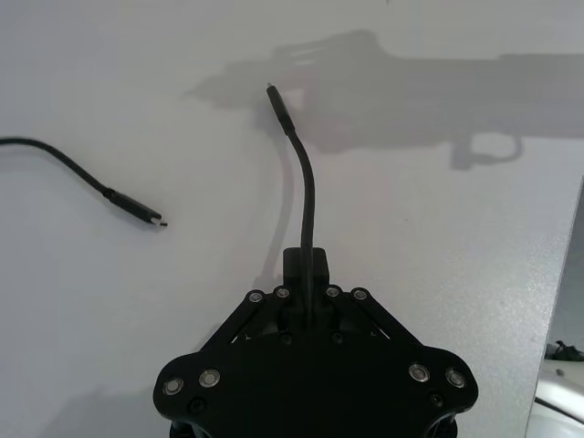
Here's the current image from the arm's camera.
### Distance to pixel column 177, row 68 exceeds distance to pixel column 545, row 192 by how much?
47 mm

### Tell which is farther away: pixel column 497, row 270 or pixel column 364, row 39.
pixel column 364, row 39

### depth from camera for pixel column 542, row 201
205 mm

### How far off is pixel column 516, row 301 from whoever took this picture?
180 mm

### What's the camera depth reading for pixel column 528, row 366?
167 mm

